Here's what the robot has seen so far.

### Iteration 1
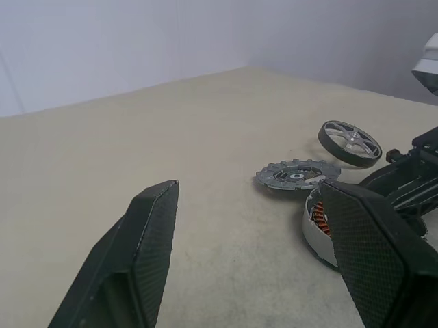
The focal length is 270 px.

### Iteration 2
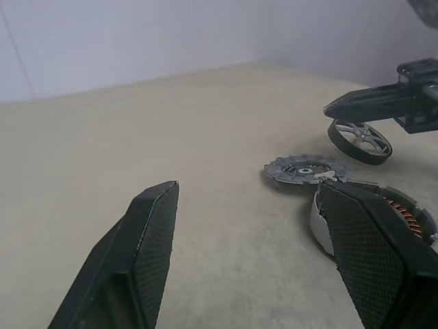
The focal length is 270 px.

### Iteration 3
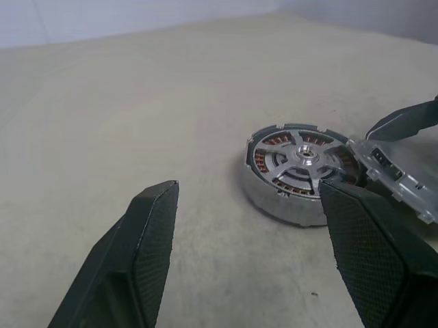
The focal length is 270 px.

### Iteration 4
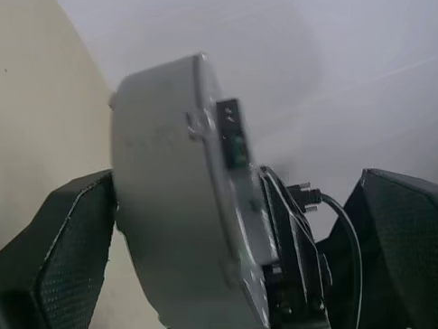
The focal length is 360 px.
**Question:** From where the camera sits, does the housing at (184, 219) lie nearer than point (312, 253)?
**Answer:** yes

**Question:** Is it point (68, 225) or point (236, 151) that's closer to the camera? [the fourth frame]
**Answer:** point (68, 225)

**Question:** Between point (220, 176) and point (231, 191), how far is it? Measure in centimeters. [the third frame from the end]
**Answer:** 3 cm

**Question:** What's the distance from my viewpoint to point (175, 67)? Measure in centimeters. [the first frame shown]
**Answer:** 76 cm

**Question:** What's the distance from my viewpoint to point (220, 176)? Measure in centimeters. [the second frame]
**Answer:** 29 cm

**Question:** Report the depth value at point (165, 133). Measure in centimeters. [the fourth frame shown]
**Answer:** 9 cm

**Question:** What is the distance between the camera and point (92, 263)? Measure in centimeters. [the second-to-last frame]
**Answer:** 6 cm

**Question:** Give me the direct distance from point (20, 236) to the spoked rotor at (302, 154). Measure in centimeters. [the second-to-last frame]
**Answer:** 19 cm

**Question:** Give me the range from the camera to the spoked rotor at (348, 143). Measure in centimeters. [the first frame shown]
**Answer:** 32 cm

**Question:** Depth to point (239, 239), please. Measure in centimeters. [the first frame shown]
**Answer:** 23 cm

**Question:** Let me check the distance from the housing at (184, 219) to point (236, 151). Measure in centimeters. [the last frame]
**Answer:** 2 cm

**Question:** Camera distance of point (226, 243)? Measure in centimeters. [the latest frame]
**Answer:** 8 cm

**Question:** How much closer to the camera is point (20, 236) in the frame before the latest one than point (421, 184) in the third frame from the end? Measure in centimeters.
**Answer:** 12 cm

